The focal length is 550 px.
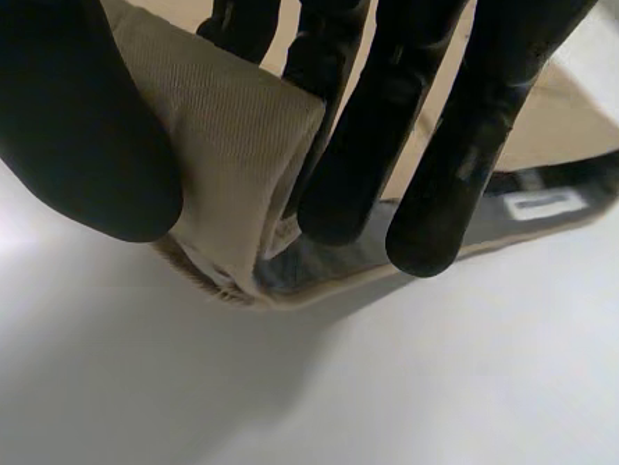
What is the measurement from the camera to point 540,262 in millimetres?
384

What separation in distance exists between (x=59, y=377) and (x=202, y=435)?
0.068 meters

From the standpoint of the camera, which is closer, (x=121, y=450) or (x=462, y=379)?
(x=121, y=450)

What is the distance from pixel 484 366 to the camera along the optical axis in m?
0.321

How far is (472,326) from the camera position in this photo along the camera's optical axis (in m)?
0.334

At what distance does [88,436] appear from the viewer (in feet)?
0.724

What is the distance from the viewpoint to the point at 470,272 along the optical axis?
1.166ft

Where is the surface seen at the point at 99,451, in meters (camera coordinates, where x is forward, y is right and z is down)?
(0.220, -0.089, 0.093)

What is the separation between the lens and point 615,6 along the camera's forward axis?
623 mm

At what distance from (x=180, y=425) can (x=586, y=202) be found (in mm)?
341

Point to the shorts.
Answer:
[232, 155]

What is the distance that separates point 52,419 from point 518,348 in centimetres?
26.3

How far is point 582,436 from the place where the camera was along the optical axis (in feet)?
1.061

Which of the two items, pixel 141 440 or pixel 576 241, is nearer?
pixel 141 440

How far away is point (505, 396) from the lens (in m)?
0.317

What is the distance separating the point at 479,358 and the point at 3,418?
25.0cm

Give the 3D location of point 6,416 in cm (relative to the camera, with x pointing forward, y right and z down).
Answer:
(21.2, -12.6, 7.7)

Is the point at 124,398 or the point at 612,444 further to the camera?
the point at 612,444
